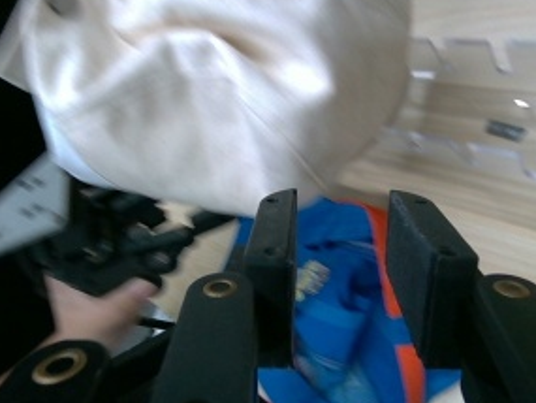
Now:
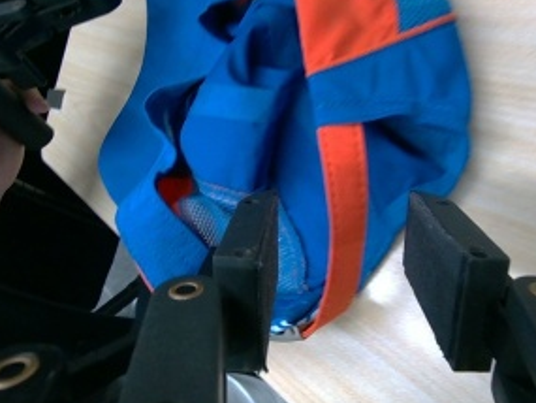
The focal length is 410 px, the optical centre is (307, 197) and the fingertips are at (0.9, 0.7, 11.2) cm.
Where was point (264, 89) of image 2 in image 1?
[358, 312]
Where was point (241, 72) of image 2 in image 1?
[346, 301]
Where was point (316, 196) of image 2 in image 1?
[390, 369]
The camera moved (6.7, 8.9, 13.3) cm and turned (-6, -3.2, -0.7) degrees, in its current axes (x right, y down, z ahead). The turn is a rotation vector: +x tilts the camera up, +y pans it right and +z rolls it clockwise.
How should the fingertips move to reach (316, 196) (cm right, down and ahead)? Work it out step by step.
In image 1: (390, 369)
Lens distortion: small
With the camera's turn undone = (390, 369) rotated by (6, 3.2, 0.7) degrees = (409, 323)
Disparity in y = 323 − 196 = 127 px
Pixels from centre = 323 − 197 = 126 px
Depth = (focal length × move down − pixels from centre × move ahead) ÷ disparity = (410 × 8.9 − 126 × 13.3) ÷ 127 = (3649 − 1675.8) ÷ 127 = 1973.2 ÷ 127 = 15.5 cm
Right of the camera = (x − centre x) × depth ÷ focal length = (316 − 307) × 15.5 ÷ 410 = 0.3 cm
Down from the camera = (y − centre y) × depth ÷ focal length = (196 − 197) × 15.5 ÷ 410 = 0.0 cm
Offset = (right, down, depth) − fingertips = (0.3, 0.0, 15.5) − (0.9, 0.7, 11.2) = (-0.6, -0.7, 4.3) cm
Between the fingers? no
